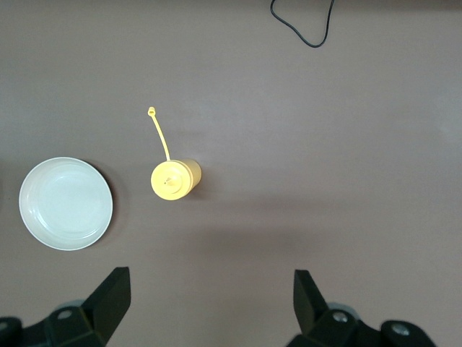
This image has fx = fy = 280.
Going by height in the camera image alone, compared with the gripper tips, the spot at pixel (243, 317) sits lower.
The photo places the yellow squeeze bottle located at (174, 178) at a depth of 0.423 metres.
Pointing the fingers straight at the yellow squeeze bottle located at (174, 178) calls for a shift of 0.075 metres left and 0.023 metres up.
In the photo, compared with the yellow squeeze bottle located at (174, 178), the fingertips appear lower.
